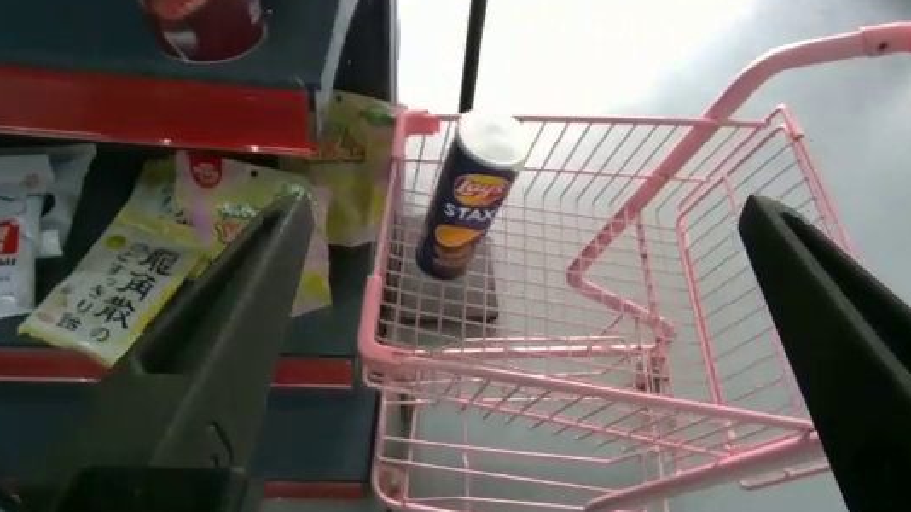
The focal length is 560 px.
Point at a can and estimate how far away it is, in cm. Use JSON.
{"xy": [488, 151], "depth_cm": 48.4}
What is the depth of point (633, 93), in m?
1.94
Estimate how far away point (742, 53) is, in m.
2.13
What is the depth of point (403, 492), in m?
0.94
